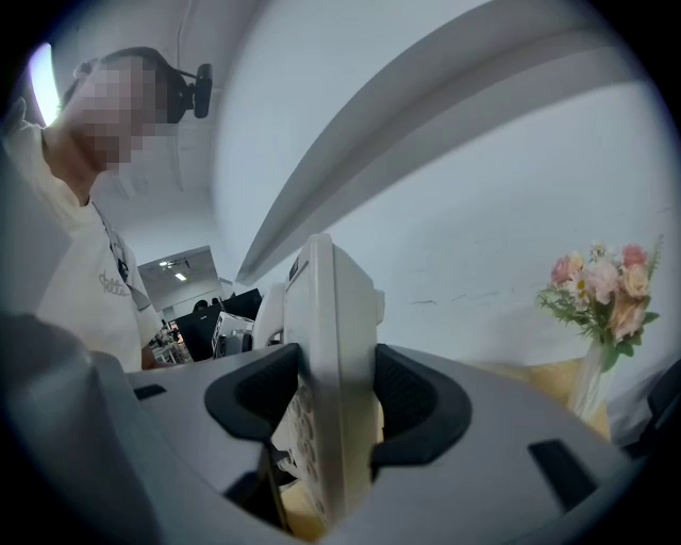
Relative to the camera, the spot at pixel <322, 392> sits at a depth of 7.1 cm.
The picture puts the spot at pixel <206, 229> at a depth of 224.9 cm.
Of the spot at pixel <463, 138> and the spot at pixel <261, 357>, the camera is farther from the spot at pixel <463, 138>.
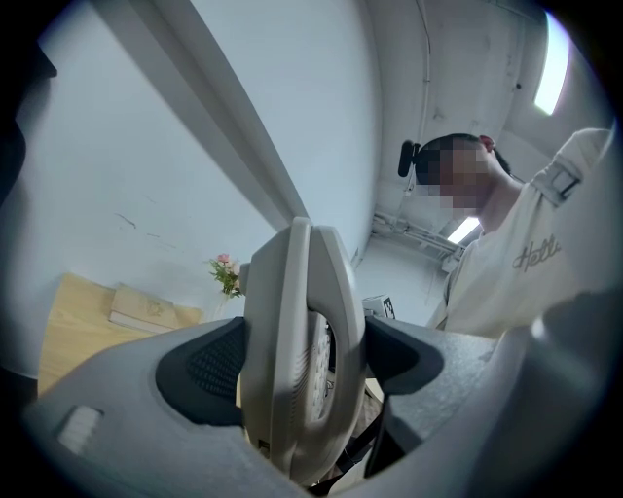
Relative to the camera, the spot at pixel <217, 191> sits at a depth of 51.8 cm.
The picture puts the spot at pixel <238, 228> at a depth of 67.3 cm.
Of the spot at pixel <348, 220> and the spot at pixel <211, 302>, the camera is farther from the spot at pixel <348, 220>.
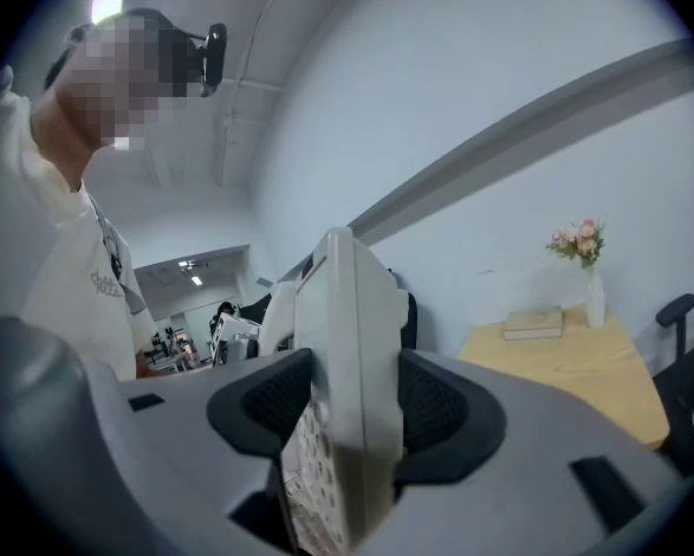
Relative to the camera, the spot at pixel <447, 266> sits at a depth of 83.6 cm.
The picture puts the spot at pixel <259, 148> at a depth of 205.5 cm.
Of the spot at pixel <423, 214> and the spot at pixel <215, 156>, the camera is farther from the spot at pixel <215, 156>.
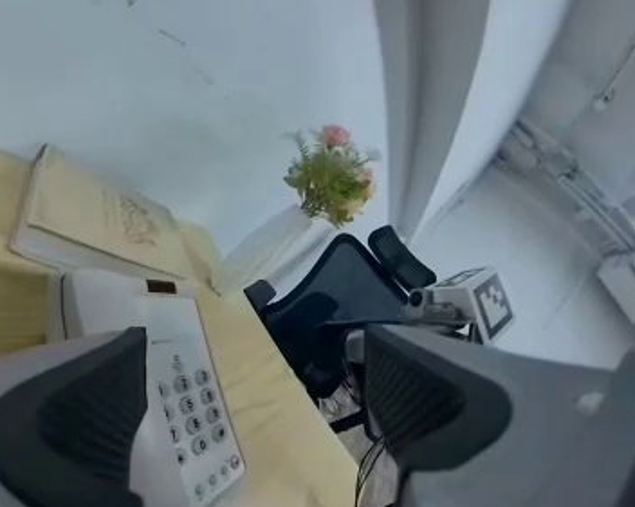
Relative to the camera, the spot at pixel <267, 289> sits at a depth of 92.7 cm.
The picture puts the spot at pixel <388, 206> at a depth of 162.5 cm.
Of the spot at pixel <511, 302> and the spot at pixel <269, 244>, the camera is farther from the spot at pixel <269, 244>.
